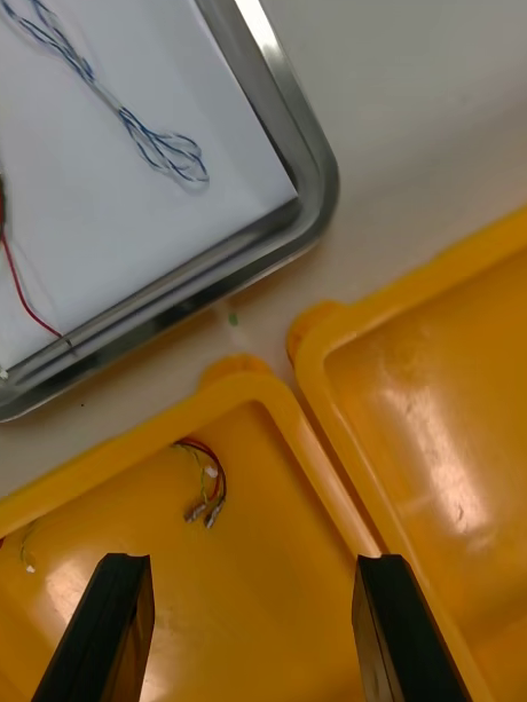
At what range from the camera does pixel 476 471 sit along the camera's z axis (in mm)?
330

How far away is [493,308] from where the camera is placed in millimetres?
301

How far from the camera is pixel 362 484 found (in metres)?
0.247

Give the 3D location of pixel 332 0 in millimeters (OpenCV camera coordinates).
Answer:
(39, -196, 249)

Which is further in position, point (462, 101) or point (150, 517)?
point (150, 517)

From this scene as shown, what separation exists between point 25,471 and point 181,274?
166 millimetres

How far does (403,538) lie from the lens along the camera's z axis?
260 millimetres

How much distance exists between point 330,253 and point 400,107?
0.094m

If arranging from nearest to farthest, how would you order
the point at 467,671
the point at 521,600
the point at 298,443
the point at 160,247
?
the point at 298,443, the point at 160,247, the point at 467,671, the point at 521,600

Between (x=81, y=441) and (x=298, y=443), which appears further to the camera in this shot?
(x=81, y=441)

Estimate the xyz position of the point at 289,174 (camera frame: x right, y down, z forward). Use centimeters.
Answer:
(1.5, -10.3, 26.3)

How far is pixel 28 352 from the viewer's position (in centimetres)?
27.2

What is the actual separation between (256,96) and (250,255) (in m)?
0.089

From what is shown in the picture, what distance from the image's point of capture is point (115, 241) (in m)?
0.262

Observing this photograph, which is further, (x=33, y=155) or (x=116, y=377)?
(x=116, y=377)

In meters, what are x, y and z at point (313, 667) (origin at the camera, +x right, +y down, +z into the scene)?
(0.039, 0.250, 0.355)

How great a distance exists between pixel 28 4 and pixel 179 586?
0.367 meters

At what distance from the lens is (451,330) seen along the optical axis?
30.2 cm

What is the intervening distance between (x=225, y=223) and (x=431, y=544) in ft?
0.906

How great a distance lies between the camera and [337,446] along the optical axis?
0.240 meters

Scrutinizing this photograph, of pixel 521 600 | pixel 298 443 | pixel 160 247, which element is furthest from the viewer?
pixel 521 600

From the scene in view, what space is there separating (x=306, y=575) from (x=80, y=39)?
1.210 ft

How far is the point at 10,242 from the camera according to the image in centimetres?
25.6
